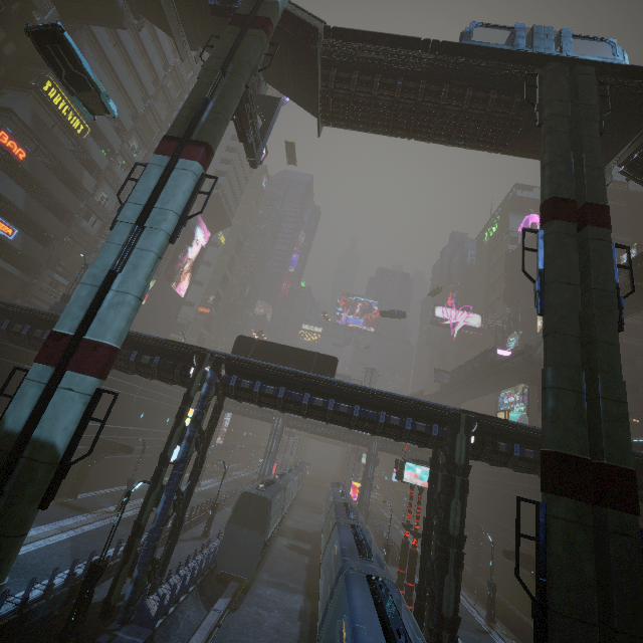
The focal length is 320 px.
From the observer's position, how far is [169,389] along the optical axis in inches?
1549

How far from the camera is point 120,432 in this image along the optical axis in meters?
31.9

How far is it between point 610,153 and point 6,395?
32877 millimetres

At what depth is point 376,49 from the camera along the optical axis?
17.9 m

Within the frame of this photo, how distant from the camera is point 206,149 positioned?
43.9ft

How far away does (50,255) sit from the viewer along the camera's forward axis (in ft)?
105

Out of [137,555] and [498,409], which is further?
[498,409]

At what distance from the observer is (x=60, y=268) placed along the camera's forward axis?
37.2 meters

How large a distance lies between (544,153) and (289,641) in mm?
26773

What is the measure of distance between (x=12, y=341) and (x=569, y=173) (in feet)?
96.0

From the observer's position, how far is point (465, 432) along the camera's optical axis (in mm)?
16094

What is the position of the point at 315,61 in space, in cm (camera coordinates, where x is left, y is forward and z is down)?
(32, 1847, -1492)

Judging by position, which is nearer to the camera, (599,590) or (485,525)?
(599,590)

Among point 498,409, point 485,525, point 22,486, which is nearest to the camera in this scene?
point 22,486

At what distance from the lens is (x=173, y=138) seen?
531 inches

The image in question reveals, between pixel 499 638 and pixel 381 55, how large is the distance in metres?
37.3

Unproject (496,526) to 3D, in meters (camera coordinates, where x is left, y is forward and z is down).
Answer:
(-18.37, 33.69, 21.53)

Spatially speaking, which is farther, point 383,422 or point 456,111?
point 456,111

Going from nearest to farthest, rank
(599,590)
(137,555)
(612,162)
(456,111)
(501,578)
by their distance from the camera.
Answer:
(599,590), (137,555), (456,111), (612,162), (501,578)

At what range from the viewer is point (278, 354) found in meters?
23.5

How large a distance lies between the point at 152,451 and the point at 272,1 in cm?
4279

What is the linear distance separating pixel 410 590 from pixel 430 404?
45.5 feet

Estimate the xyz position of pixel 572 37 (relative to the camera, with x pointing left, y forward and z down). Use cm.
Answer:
(-1384, 1775, -1567)
